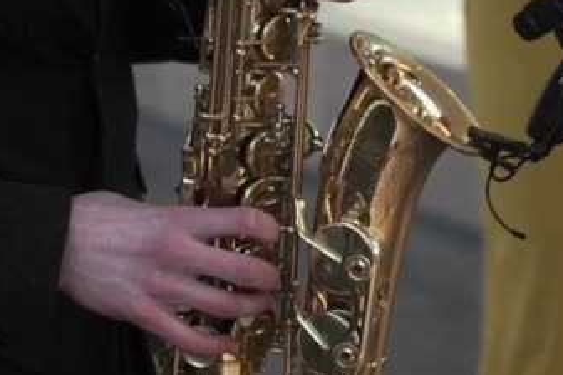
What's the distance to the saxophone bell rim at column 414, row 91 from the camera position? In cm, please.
156.3 cm
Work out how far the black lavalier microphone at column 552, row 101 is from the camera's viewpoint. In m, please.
1.408 m
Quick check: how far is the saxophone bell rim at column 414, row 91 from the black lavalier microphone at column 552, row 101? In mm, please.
175 mm
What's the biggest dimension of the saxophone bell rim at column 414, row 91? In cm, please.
12.3 cm
